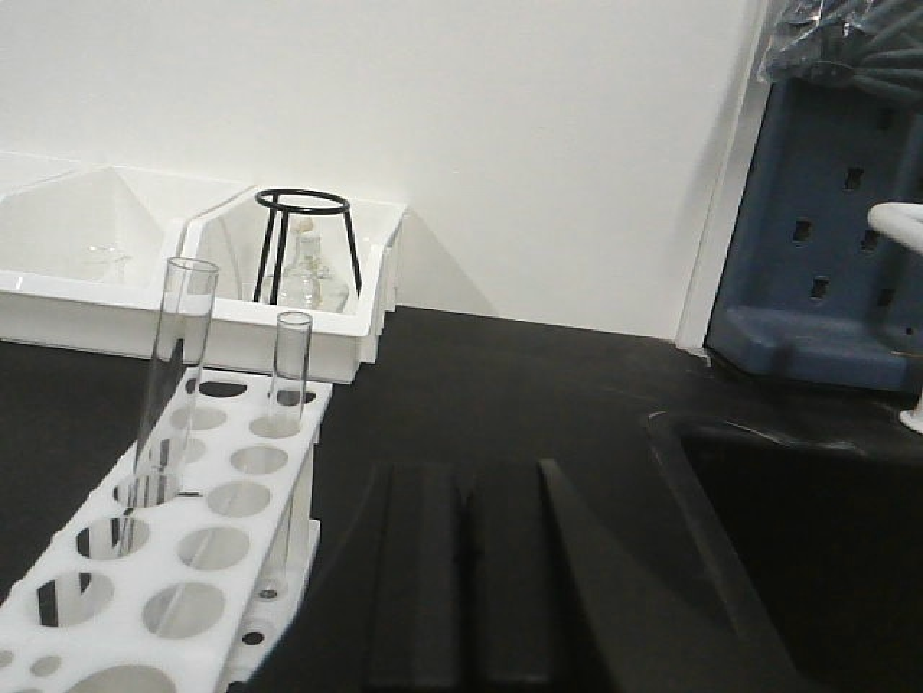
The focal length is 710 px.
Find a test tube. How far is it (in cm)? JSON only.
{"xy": [175, 371], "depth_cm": 25.5}
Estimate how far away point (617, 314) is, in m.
0.79
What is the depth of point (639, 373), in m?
0.69
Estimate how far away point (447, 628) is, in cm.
7.3
